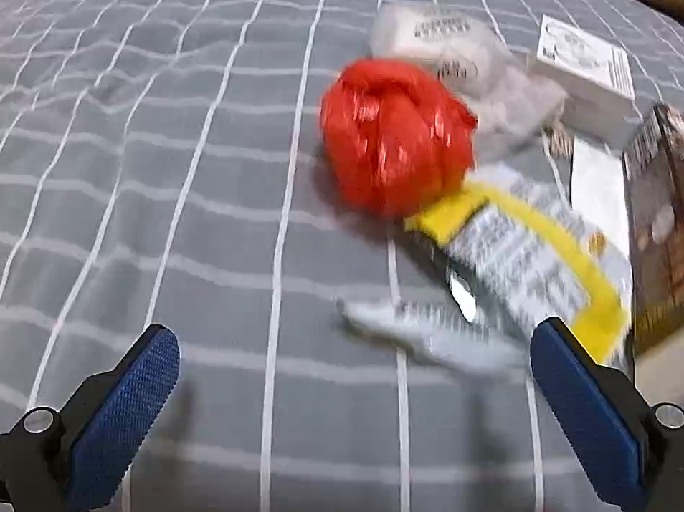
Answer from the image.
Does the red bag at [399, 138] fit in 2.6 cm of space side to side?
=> no
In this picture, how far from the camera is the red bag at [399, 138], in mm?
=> The red bag at [399, 138] sits about 177 mm away.
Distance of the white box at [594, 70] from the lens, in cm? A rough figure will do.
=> Roughly 24 cm from the viewpoint.
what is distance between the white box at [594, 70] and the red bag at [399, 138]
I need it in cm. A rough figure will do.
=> ~16 cm
